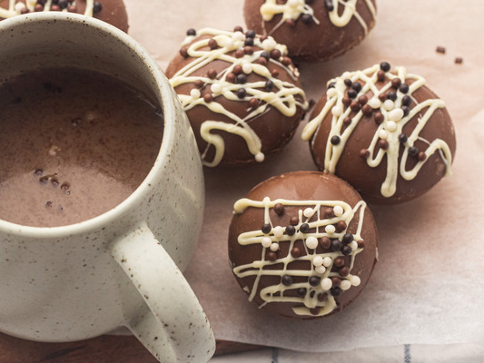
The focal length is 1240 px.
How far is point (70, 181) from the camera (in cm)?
40.4
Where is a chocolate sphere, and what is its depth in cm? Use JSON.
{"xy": [382, 133], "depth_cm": 45.3}
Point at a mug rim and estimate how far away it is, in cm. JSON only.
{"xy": [34, 230], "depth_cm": 36.7}
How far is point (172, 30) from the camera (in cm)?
51.8
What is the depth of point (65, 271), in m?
0.378
